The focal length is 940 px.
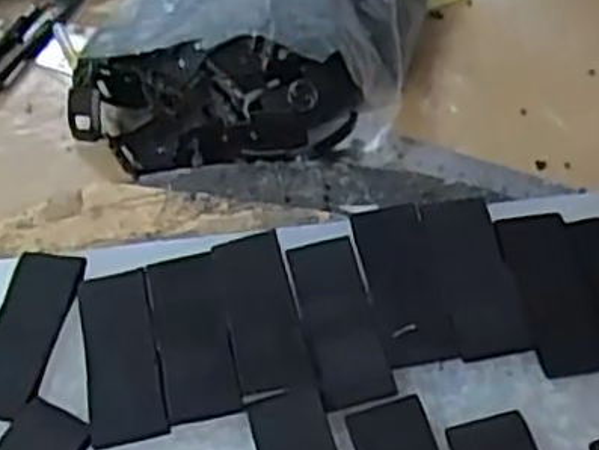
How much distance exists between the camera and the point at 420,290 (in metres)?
0.336

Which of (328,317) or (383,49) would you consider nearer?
(328,317)

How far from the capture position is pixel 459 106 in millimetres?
450

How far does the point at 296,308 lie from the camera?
33.5 cm

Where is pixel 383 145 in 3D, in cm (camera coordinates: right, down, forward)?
(3.9, -3.7, 43.2)

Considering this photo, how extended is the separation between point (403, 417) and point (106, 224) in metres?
0.160

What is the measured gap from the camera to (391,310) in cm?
33.3

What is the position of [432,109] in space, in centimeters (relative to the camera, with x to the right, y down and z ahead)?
(6.4, -5.6, 45.0)

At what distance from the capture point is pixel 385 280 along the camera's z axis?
0.341 m

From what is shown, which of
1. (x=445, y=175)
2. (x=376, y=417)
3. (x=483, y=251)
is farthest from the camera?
(x=445, y=175)

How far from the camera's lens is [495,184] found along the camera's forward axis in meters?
0.411

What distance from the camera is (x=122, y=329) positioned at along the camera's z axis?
0.339 m

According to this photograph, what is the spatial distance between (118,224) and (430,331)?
0.479 ft

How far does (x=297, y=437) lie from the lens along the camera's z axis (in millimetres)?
307

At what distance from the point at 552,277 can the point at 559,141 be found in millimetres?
109

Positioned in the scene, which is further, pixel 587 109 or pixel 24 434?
pixel 587 109

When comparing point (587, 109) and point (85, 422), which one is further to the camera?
point (587, 109)

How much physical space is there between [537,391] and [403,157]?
145 millimetres

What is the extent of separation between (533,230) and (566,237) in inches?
0.48

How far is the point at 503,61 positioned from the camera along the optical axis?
470 millimetres

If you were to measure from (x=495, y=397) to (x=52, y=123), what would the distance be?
26.3 cm

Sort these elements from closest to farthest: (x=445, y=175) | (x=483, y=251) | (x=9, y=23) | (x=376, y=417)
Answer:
(x=376, y=417)
(x=483, y=251)
(x=445, y=175)
(x=9, y=23)

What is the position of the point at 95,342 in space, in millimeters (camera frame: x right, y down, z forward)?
(-73, 41, 336)
